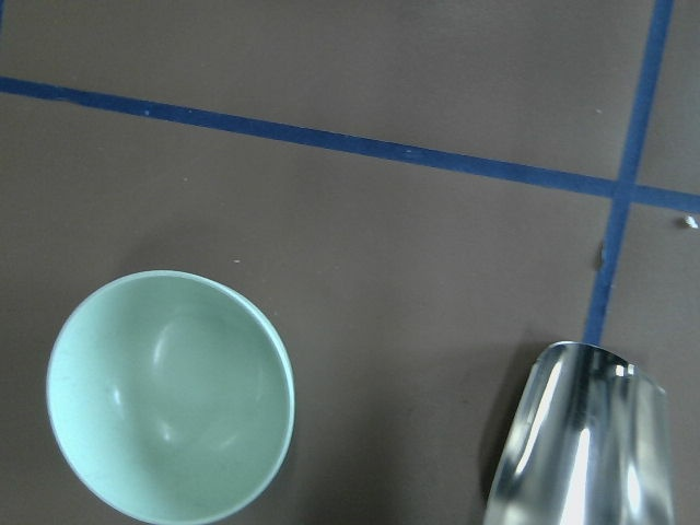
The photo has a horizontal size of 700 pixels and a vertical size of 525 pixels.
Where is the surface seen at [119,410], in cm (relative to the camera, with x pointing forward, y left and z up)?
(30.5, 14.0, -9.0)

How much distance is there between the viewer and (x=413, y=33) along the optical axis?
11.54 inches

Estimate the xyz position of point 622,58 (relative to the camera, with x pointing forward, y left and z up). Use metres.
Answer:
(0.281, -0.151, 0.113)

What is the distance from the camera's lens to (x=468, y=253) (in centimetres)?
29.6

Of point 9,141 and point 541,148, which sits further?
point 9,141

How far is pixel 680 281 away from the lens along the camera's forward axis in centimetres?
28.4

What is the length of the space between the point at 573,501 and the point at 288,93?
281mm

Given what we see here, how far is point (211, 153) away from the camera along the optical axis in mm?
310

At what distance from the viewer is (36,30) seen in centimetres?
31.9

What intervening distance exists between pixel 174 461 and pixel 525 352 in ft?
0.72

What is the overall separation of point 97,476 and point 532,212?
28.8 centimetres

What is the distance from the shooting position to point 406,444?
1.005 ft

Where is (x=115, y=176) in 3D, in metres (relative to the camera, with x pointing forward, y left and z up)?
(0.318, 0.148, 0.053)

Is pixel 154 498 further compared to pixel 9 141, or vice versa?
pixel 9 141

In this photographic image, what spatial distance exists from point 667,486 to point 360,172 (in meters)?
0.24

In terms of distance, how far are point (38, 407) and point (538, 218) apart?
340 millimetres

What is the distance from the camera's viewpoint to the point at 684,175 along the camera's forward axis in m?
0.28

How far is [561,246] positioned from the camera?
0.951 feet

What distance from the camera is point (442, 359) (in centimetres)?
30.1

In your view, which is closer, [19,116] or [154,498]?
[154,498]

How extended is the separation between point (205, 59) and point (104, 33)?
6.8 cm
